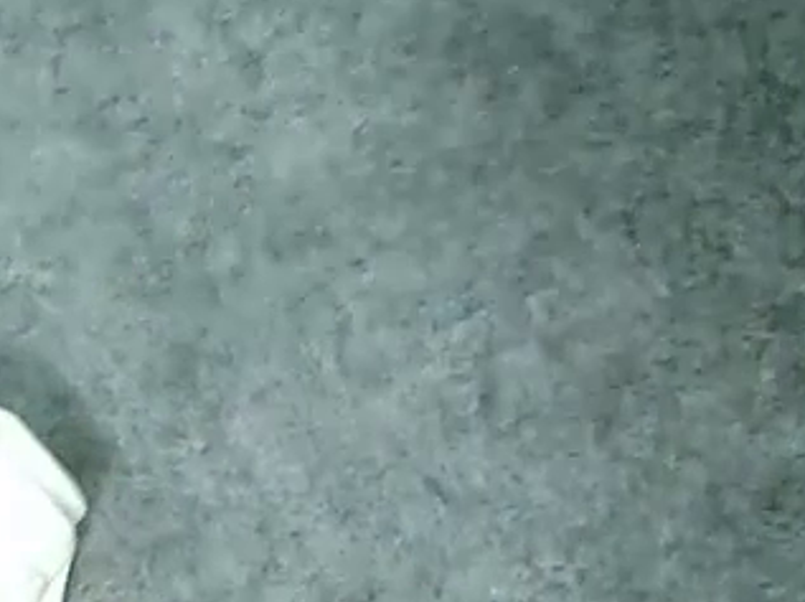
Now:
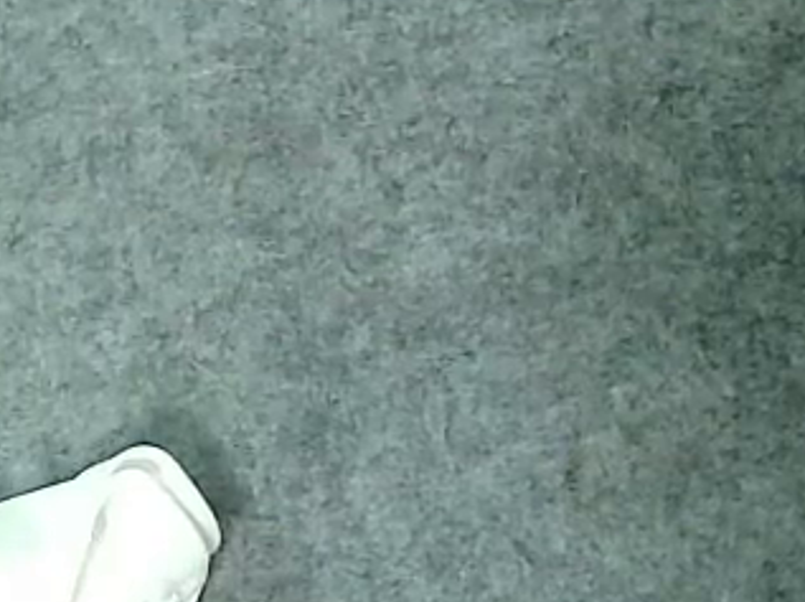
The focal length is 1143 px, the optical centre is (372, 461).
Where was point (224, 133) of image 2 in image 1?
[31, 0]
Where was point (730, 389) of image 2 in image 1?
[664, 289]
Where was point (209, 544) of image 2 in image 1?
[72, 515]
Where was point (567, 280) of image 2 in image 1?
[468, 167]
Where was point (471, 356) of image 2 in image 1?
[360, 266]
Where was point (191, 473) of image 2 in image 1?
[43, 429]
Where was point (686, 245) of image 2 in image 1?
[606, 116]
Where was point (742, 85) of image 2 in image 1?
out of view
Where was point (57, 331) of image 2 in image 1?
out of view
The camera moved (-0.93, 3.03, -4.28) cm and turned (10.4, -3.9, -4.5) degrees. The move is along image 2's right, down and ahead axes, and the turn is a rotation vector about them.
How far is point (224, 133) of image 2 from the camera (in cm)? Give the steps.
In image 1: (31, 0)
Lens distortion: small
Without the rotation = (31, 0) rotated by (-10.4, 3.9, 4.5) degrees = (157, 212)
Parallax in y = 212 - 133 = 79 px
Pixels from centre = 212 - 461 = -249 px
Depth = (focal length × move down - pixels from centre × move ahead) / parallax = (1143 × 3.03 - (-249) × (-4.28)) / 79 = (3463.29 - 1065.72) / 79 = 2397.57 / 79 = 30.3 cm
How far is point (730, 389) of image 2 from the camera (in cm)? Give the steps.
In image 1: (664, 289)
Lens distortion: small
Without the rotation = (664, 289) rotated by (-10.4, 3.9, 4.5) degrees = (750, 523)
Parallax in y = 523 - 389 = 134 px
Pixels from centre = 523 - 461 = 62 px
Depth = (focal length × move down - pixels from centre × move ahead) / parallax = (1143 × 3.03 - 62 × (-4.28)) / 134 = (3463.29 - (-265.36)) / 134 = 3728.65 / 134 = 27.8 cm
